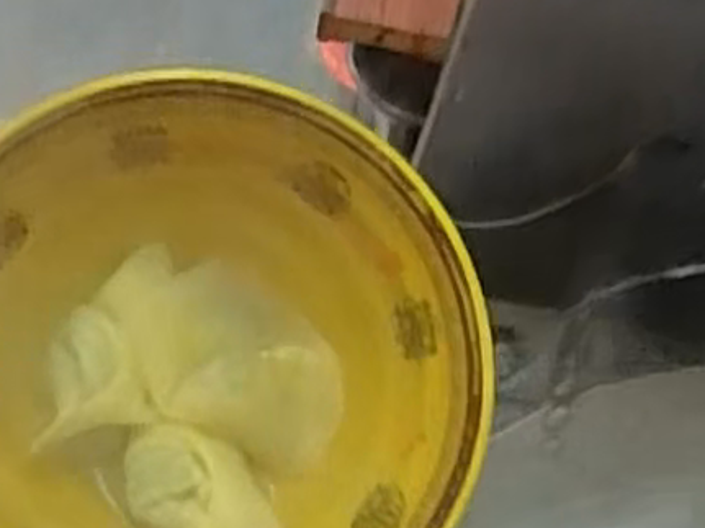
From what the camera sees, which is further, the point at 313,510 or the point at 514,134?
the point at 514,134

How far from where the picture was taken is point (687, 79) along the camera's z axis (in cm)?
50.1

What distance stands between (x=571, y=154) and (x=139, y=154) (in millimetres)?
258

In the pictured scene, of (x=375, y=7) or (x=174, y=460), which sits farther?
(x=375, y=7)

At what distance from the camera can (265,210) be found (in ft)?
1.210

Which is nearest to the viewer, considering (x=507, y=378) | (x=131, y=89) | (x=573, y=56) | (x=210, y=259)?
(x=131, y=89)

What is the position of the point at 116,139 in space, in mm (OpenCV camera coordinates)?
(-72, -38, 350)

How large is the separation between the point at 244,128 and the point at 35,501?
0.427ft

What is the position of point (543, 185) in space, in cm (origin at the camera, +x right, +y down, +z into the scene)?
(9.0, -3.7, 57.1)

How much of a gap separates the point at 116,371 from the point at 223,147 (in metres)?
0.077

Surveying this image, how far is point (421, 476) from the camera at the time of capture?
1.136ft

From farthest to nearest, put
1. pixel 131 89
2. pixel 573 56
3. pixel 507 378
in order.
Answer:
pixel 507 378
pixel 573 56
pixel 131 89

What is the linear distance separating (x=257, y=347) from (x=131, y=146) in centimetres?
7.5

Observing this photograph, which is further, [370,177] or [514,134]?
[514,134]

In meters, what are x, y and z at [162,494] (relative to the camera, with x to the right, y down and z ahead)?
(-0.057, 0.070, 0.343)

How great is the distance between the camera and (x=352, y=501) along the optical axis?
0.355 meters

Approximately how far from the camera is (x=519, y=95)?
53.7cm

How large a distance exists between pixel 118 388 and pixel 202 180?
2.77 inches

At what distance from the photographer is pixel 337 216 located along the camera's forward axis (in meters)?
0.361

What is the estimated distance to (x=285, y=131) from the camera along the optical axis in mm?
348

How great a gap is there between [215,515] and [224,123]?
0.118 metres

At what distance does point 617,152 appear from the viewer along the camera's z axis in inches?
21.44

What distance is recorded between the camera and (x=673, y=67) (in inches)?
19.56
